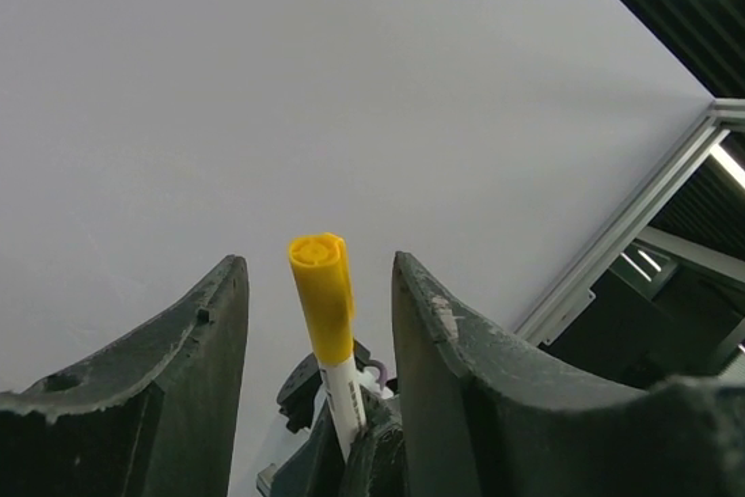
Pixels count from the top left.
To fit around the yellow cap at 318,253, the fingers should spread 1.2cm.
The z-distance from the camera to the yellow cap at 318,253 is 13.1cm.
